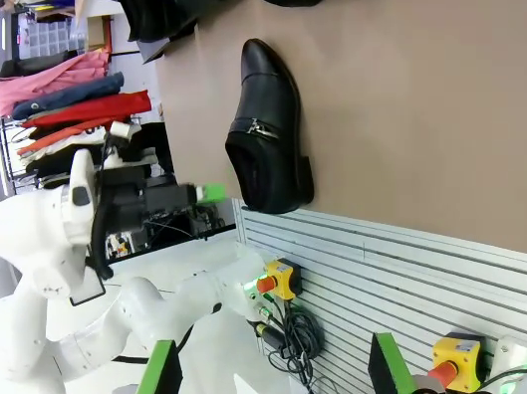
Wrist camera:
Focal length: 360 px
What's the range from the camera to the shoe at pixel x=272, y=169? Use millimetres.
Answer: 487 millimetres.
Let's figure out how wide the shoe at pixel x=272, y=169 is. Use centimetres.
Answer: 10.2 centimetres.
